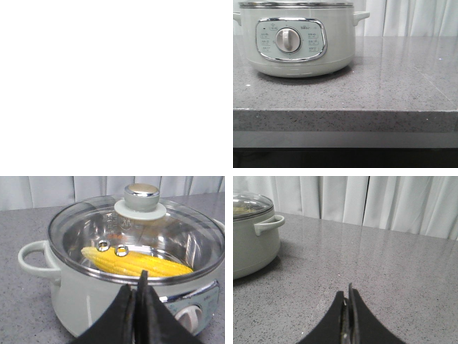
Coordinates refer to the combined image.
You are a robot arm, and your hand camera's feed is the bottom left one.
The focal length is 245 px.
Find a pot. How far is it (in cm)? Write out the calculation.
Pixel: (79, 298)
Edge pixels: (18, 261), (224, 259)
Span in pixels = √((224 - 18)² + (261 - 259)²) = 206 px
Physical span ≈ 24.0 cm
Distance from the camera = focal length × physical span / span in pixels = 245 × 24.0 / 206 = 28.5 cm
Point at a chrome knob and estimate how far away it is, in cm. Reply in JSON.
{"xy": [142, 194], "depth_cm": 29.6}
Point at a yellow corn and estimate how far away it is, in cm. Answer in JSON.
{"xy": [135, 264], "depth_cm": 34.2}
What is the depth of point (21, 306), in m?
0.386
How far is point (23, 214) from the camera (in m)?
0.663
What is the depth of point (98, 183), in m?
0.743
